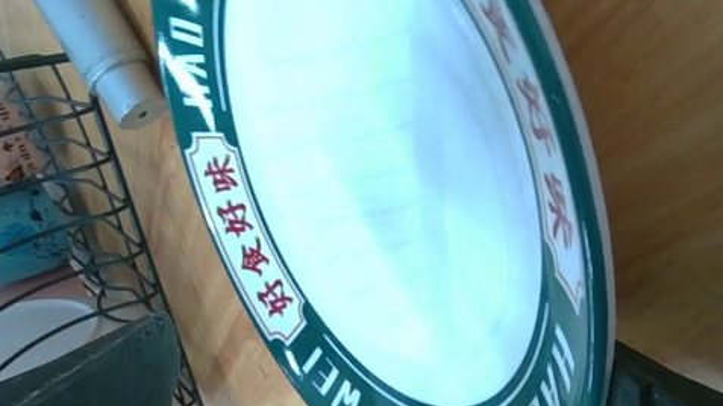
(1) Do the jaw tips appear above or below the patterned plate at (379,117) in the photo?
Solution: below
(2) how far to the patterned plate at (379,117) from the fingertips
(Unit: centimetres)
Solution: 6.1
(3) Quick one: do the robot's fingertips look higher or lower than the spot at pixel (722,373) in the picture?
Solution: higher
